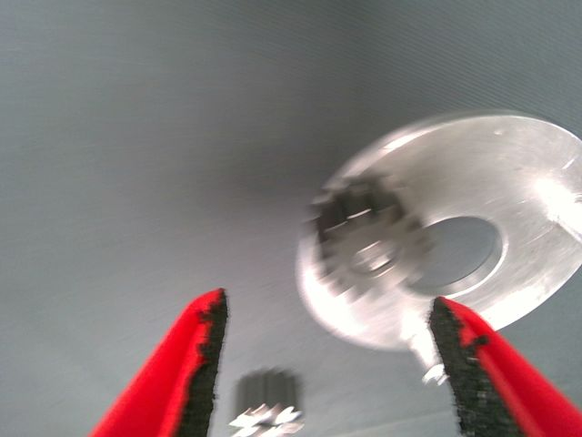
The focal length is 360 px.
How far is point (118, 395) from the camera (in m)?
0.22
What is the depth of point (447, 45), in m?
0.11
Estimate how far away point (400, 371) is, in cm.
22.4
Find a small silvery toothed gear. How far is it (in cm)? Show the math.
Position in the image: (375, 243)
Edges: (319, 245), (421, 225)
Apparent size = √((421 − 319)² + (245 − 225)²) = 104 px
Real size ≈ 3.6 cm
Distance = focal length × real size ÷ apparent size = 360 × 3.6 ÷ 104 = 12.5 cm
